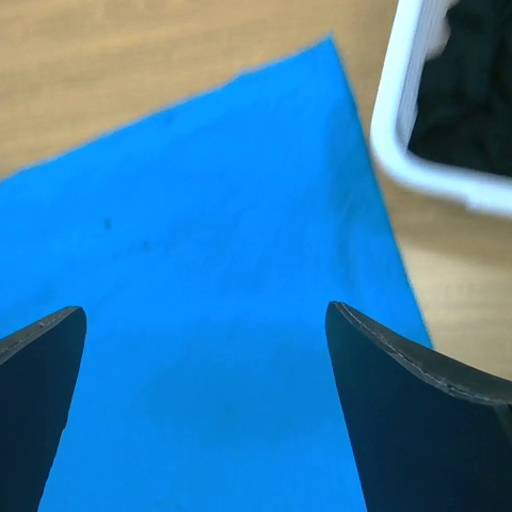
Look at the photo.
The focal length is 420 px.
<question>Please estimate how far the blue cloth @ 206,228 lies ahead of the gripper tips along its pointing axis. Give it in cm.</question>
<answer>Roughly 18 cm.</answer>
